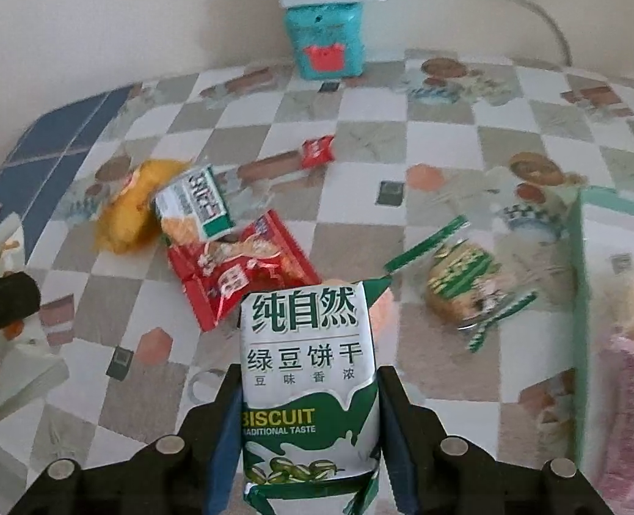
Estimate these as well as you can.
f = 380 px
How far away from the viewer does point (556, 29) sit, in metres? 0.329 m
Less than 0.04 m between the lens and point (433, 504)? Nope
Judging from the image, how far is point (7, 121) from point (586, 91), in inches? 39.5 in
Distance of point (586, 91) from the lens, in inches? 12.8 in
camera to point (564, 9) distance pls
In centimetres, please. 30.3 cm
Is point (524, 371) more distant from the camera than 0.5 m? Nope
